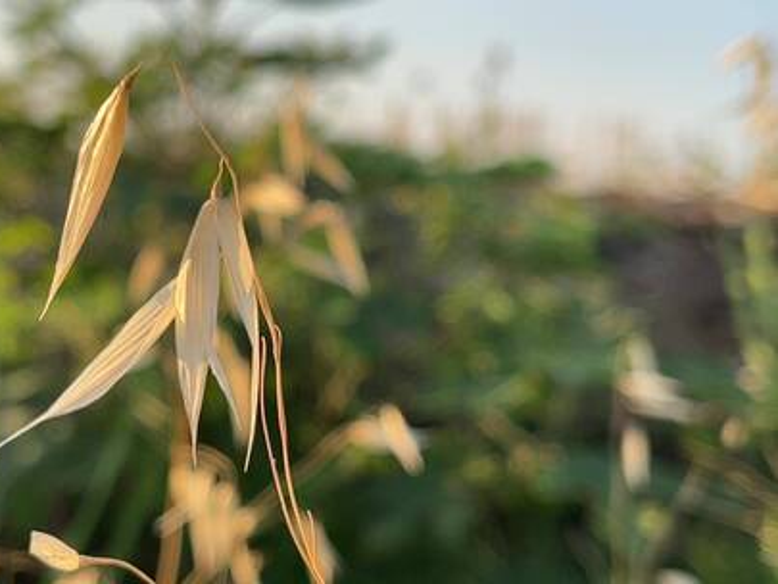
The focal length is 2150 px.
Q: What is the longest measurement of the papery seed husk at x=243, y=298 (centimeters)? Digits only.
A: 2.3
Q: Can you tell how far the papery seed husk at x=243, y=298 is from the camera (centimeters)? Digits only.
A: 18.3
